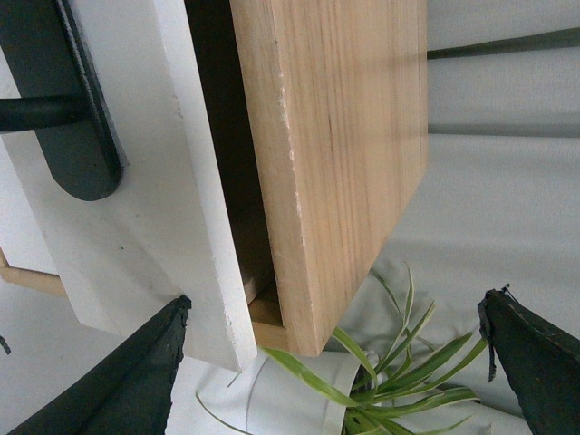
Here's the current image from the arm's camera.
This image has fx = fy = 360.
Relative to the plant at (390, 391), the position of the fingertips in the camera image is higher.
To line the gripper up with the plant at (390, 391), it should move 4.7 in to the right and 13.7 in down.
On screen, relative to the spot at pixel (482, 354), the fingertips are higher.
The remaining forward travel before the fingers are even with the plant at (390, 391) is 8.4 in.
